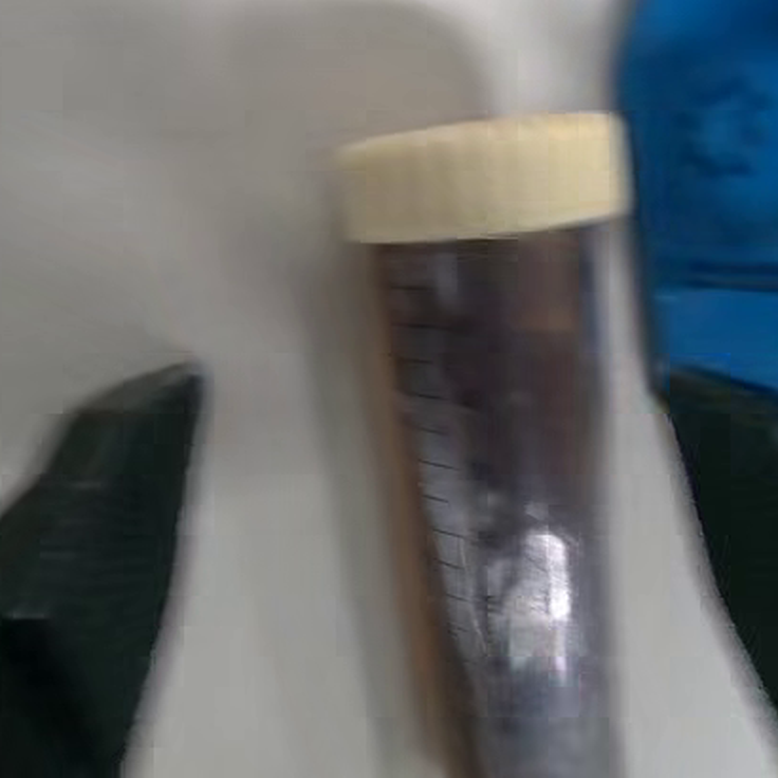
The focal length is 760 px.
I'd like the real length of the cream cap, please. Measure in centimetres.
3.6
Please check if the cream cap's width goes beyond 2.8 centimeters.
no
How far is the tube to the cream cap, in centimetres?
3.9
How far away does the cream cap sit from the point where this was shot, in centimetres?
8.5
